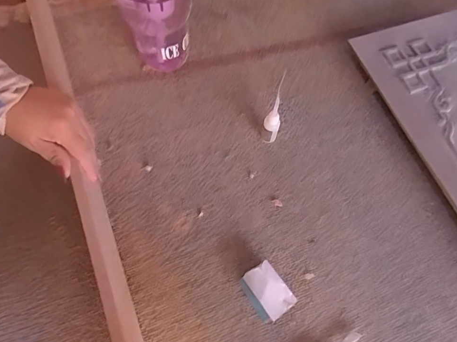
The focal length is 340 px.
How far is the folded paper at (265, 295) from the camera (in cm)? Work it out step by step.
Edge pixels: (249, 270), (283, 315)
Actual span ≈ 7.3 cm
Span in pixels = √((283 - 249)² + (315 - 270)²) = 56 px
Distance = focal length · actual span / span in pixels = 340 · 7.3 / 56 = 44.3 cm
